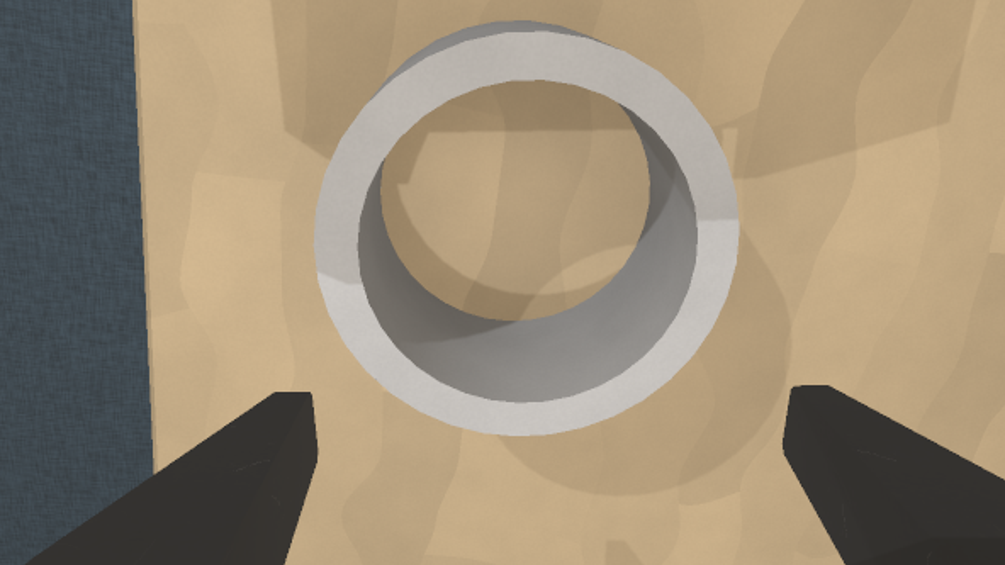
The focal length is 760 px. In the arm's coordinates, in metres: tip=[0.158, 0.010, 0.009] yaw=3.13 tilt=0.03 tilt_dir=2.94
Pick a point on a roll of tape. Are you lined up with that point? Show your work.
Roll of tape: at (564, 346)
Going straight down, the gripper lands at: (516, 235)
Offset right in the picture: about 0.012 m
Offset up in the picture: about -0.025 m
Picture right, in the arm's axes = (cos(yaw), sin(yaw)) = (cos(3.13), sin(3.13)) = (-1.000, 0.012)
Picture up, in the arm's axes = (-sin(yaw), cos(yaw)) = (-0.012, -1.000)
Move = offset right * picture right + offset up * picture up = 0.012 * (-1.000, 0.012) + (-0.025) * (-0.012, -1.000) = (-0.012, 0.025) m
Goal = tip + move = (0.158, 0.010) + (-0.012, 0.025) = (0.146, 0.035) m
Distance to move = sqrt((-0.012)^2 + 0.025^2) = 0.028 m
Lined up (within 0.02 m)? 0.028 >= 0.02, so no
